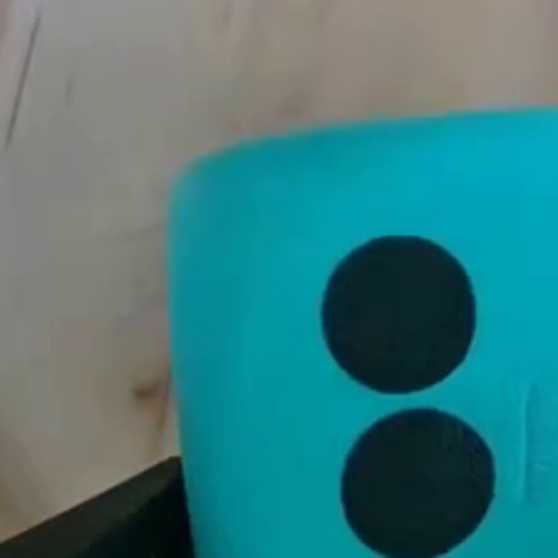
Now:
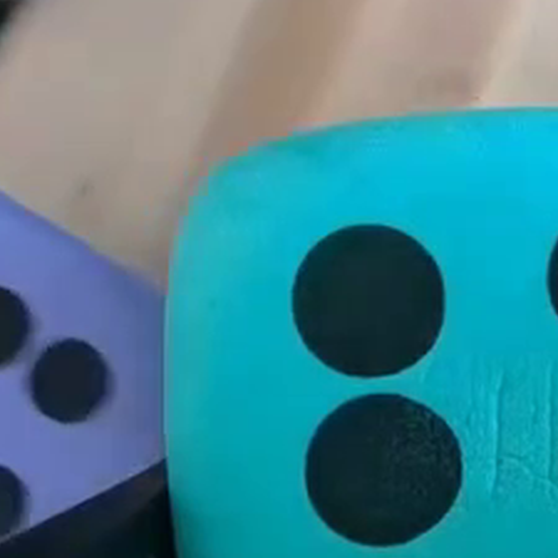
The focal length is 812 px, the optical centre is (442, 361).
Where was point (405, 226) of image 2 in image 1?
moved
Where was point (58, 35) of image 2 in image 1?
out of view
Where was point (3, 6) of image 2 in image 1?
out of view
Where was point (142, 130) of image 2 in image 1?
out of view
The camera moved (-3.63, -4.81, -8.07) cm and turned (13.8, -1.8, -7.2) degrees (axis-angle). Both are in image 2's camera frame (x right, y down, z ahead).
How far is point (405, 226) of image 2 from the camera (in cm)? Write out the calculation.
Same point in image 1: it moved, so can't triangulate
Estimated depth ≈ 9.4 cm
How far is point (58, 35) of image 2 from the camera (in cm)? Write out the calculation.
Same point in image 1: out of view, so can't triangulate
Estimated depth ≈ 24.5 cm
